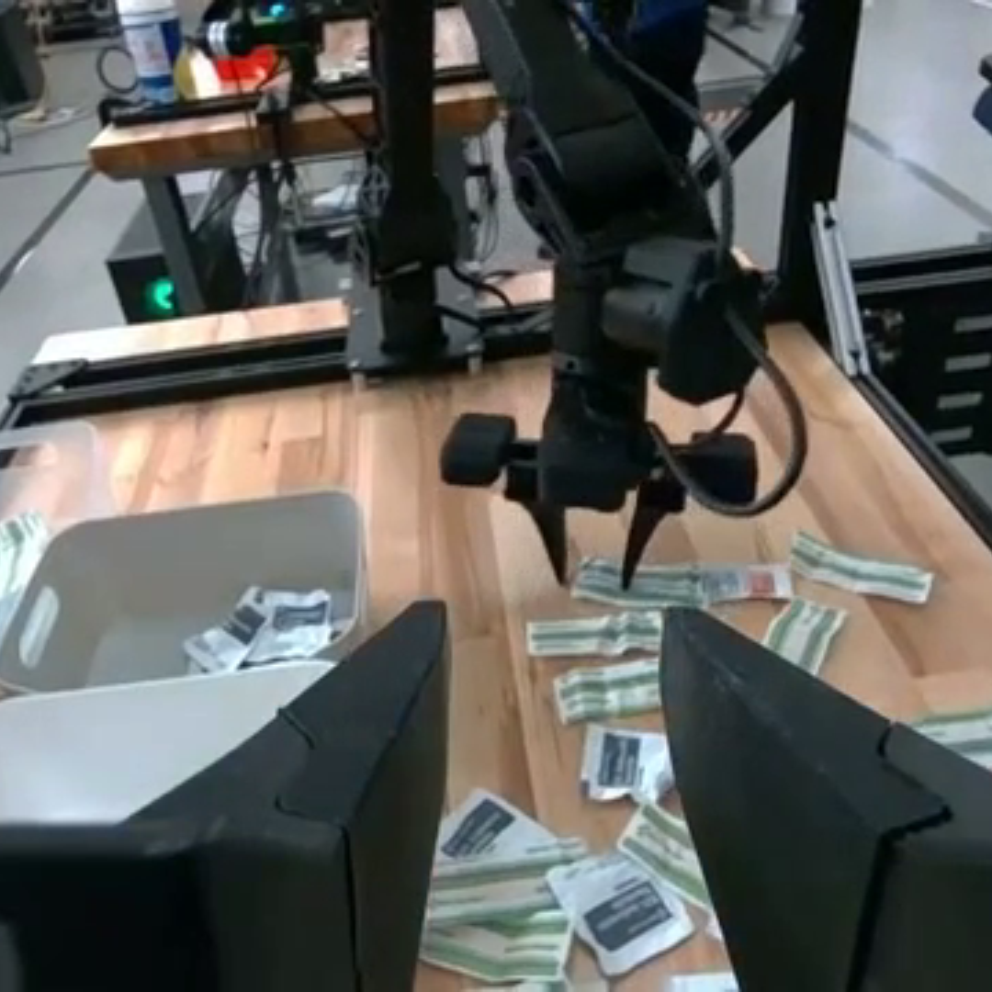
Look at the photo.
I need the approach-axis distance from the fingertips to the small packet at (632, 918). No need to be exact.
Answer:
Roughly 22 cm.
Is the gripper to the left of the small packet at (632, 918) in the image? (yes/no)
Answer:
Yes.
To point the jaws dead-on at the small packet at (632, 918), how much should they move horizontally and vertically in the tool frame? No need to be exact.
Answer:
5 cm right; 26 cm down.
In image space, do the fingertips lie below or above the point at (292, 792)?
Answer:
Above.
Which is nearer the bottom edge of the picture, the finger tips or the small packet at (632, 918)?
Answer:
The small packet at (632, 918).
